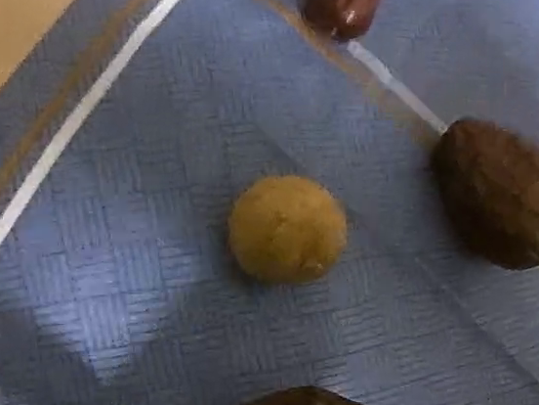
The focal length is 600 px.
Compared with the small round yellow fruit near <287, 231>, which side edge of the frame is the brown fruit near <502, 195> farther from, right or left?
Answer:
Left.
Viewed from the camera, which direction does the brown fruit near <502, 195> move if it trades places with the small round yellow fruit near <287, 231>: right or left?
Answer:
Left.
